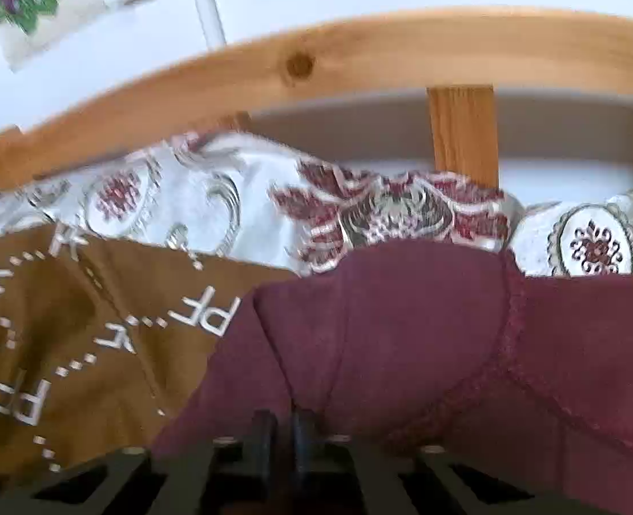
Identify the one closer to the camera: the point at (45, 410) or the point at (452, 192).
Pretty sure it's the point at (45, 410).
Distance of the point at (184, 210) relative to the point at (45, 410)? Roughly is fine.
Best guess: 163 mm.
How far apart are the point at (452, 192) and the point at (541, 150) in real space, point to point? Roughly is fine.
Looks like 89 mm.
Depth of the point at (541, 150) from the viewer? Roughly is fine.
The depth is 280 mm.
How far is the point at (472, 62) from me, looking through this camera? Roughly is fine.
251 mm.
From the camera's point of view, which is nearer: the point at (184, 210) or the point at (9, 458)?
I'd say the point at (9, 458).
How far are the point at (271, 252) and the point at (9, 458) from each other? Roughly is fine.
Straight line: 199 mm.
